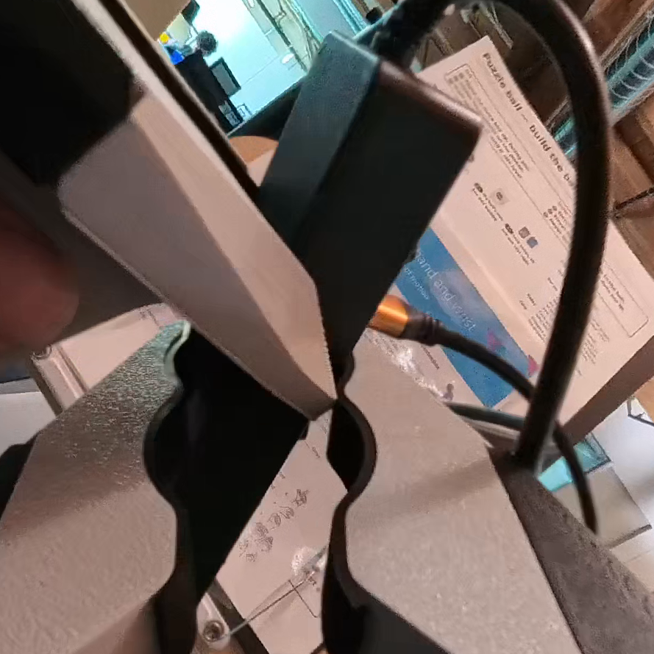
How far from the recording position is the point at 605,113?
0.272 ft

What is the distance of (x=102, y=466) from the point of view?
0.084 metres

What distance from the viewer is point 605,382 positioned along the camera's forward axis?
1.567 feet

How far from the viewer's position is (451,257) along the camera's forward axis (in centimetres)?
45.3

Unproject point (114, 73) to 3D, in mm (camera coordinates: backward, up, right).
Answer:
(-56, 24, -21)

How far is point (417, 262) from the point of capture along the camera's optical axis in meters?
0.441

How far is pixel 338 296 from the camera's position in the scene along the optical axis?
104 millimetres

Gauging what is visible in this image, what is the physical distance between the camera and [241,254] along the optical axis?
77 mm

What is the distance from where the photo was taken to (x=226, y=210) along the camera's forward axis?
0.074 m

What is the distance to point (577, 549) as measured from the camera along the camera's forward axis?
0.078m

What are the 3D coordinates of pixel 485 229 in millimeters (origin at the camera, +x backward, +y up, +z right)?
(-480, 72, 118)
